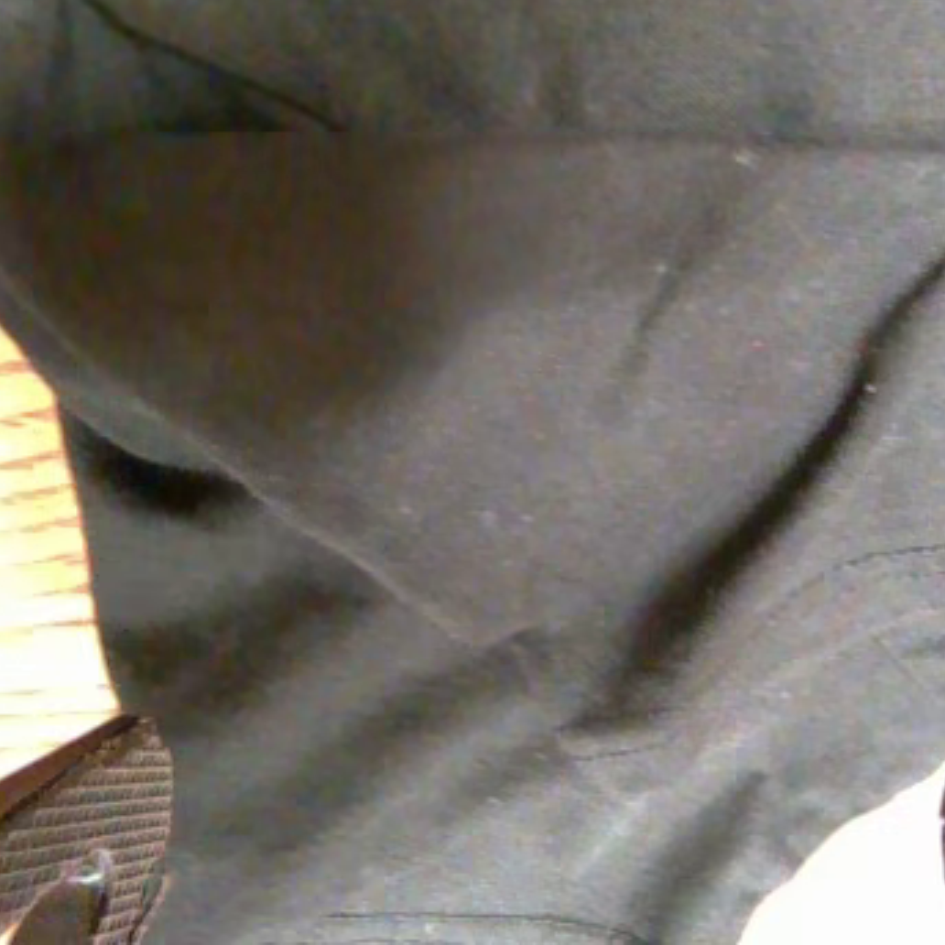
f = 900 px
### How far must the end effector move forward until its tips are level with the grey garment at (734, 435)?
Around 2.2 inches forward.

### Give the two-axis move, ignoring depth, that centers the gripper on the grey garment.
Slide 1.1 inches to the right and 0.5 inches up.

